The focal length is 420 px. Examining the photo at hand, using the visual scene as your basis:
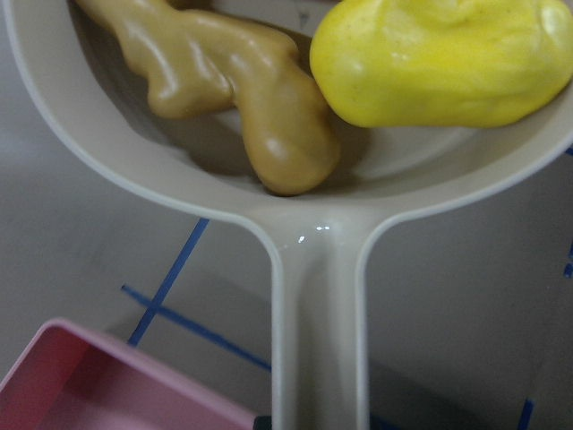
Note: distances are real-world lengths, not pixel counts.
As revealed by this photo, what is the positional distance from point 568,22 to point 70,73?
0.178 metres

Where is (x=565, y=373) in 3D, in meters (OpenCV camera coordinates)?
(0.305, 0.170, 0.453)

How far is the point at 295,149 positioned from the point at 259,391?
1.119ft

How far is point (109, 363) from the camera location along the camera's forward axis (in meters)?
0.418

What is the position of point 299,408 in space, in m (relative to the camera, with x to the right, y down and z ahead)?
(0.004, 0.059, 0.129)

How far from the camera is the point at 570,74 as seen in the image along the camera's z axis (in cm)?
14.4

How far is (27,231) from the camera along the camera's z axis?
0.450 metres

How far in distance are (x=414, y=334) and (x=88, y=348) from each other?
342 mm

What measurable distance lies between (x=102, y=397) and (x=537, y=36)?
450 mm

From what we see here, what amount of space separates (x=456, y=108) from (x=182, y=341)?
1.208 ft

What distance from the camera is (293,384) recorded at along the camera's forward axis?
12.7cm

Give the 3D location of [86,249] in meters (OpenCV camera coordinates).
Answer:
(-0.217, 0.035, 0.450)

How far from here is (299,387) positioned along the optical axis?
12.9cm

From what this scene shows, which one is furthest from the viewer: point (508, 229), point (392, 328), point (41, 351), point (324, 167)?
point (508, 229)

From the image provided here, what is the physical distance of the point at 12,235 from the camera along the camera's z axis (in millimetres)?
448

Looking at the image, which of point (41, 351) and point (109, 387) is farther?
point (109, 387)

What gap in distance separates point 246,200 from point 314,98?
0.046m

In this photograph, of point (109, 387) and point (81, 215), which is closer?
point (109, 387)

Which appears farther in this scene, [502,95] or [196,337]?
[196,337]

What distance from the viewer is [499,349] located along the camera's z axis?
456 mm

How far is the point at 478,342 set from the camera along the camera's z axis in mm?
456

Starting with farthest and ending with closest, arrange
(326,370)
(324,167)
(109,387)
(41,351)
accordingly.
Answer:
(109,387)
(41,351)
(324,167)
(326,370)

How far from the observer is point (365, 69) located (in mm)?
141
